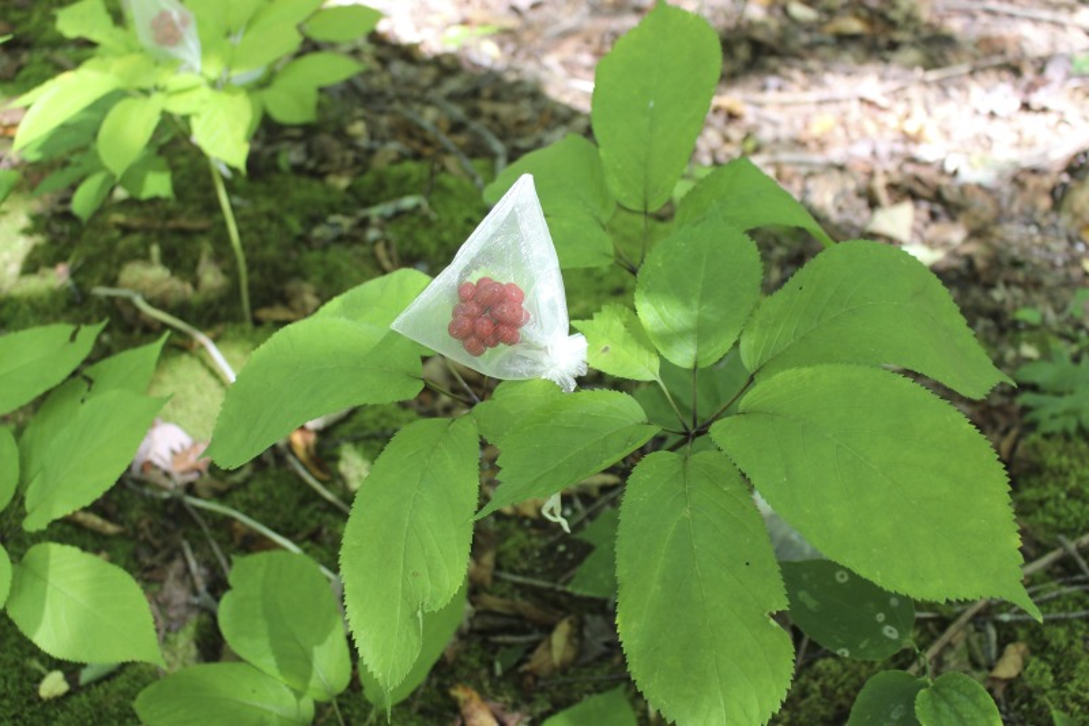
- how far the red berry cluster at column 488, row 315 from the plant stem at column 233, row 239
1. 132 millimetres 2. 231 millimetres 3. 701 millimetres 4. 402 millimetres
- 4
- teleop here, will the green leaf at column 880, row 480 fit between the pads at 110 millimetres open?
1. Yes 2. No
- 1
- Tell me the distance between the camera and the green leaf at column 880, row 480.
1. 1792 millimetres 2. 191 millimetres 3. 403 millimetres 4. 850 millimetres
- 3
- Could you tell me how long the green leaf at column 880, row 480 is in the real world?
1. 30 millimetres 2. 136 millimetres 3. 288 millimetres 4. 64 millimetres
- 2
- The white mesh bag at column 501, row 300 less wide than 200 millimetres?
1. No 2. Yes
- 2
